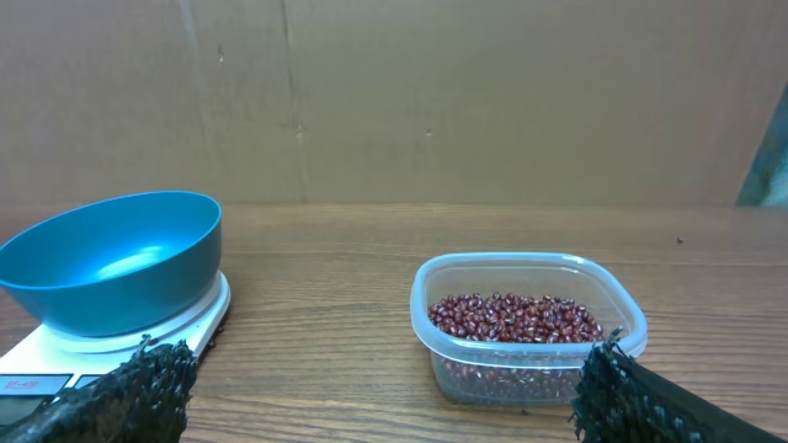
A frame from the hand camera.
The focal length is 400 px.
Which way should the blue bowl at (91, 294) slide to get farther from the centre of the photo, left or right? Left
Say someone nudges the scale at (56, 361) straight toward the middle of the picture. Would it slide right or left? Right
